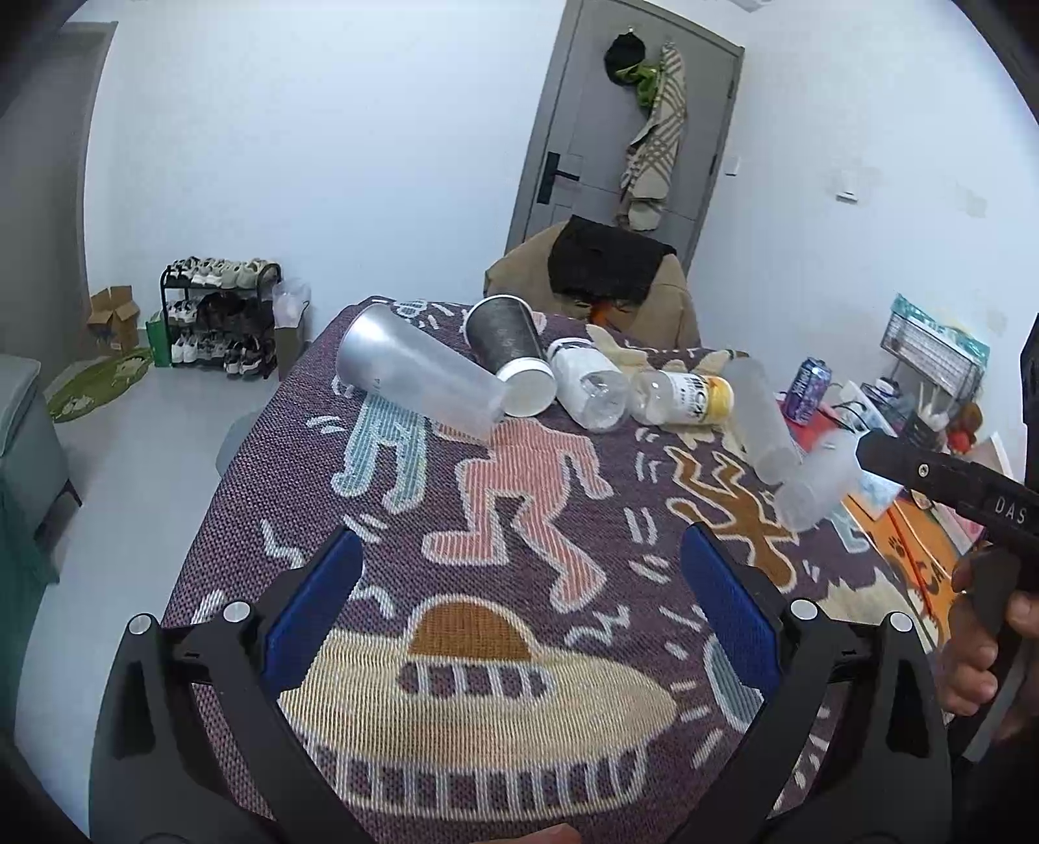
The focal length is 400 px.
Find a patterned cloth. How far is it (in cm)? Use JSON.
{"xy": [521, 666], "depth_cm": 19.2}
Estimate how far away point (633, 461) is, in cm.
38.3
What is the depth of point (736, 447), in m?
0.451
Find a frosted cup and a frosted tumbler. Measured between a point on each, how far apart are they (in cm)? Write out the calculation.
Frosted cup: pixel (391, 358), depth ≈ 33.4 cm
Frosted tumbler: pixel (759, 426), depth ≈ 41.8 cm
Difference across the image ≈ 40.4 cm
Depth difference = 41.8 - 33.4 = 8.4 cm
Distance = √(difference across the image² + depth difference²) = √(40.4² + 8.4²) = 41.3 cm
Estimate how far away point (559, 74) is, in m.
1.212
